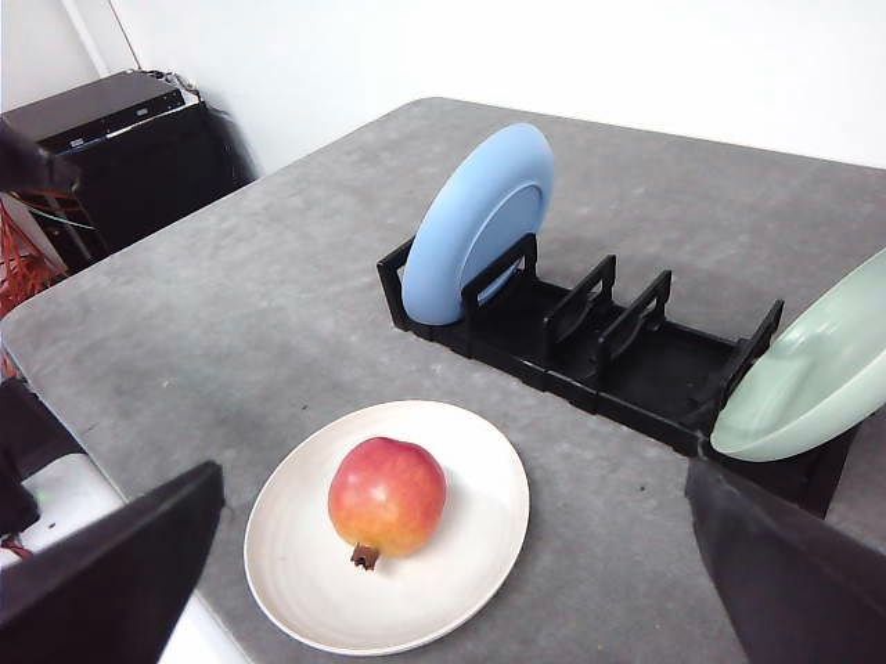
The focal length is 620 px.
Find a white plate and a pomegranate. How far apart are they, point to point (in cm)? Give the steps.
White plate: pixel (339, 607), depth ≈ 40.4 cm
Pomegranate: pixel (389, 483), depth ≈ 40.3 cm
Offset in the image plane ≈ 8.6 cm
Depth offset = 40.4 − 40.3 = 0.1 cm
Distance = √(offset in the image plane² + depth offset²) = √(8.6² + 0.1²) = 8.6 cm
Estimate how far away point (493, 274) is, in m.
0.558
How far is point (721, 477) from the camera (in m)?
0.101
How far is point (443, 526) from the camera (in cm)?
44.9
